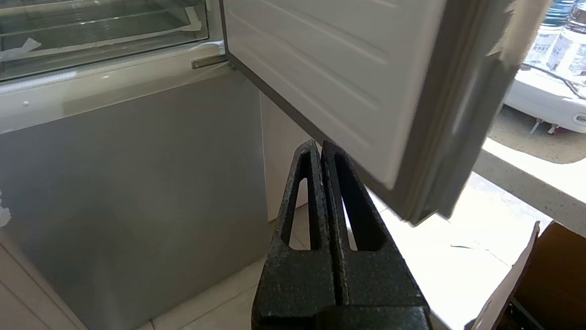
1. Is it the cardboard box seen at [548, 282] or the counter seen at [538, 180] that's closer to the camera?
The counter.
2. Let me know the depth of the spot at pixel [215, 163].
82.8 centimetres.
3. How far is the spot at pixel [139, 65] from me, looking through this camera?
64.1 centimetres.
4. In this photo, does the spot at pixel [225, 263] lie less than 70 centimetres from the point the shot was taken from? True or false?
False.
